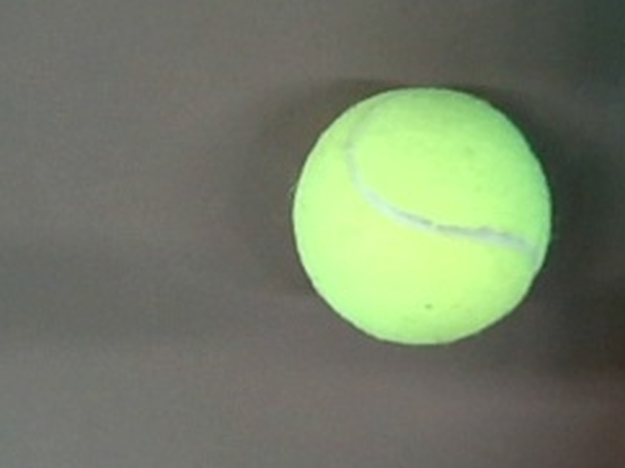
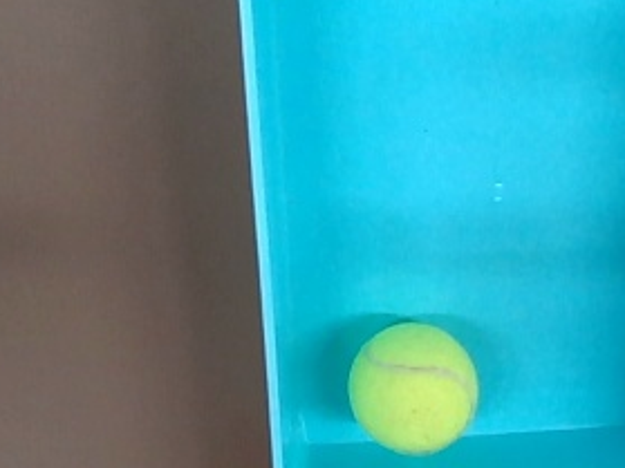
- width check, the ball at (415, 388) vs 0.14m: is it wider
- no
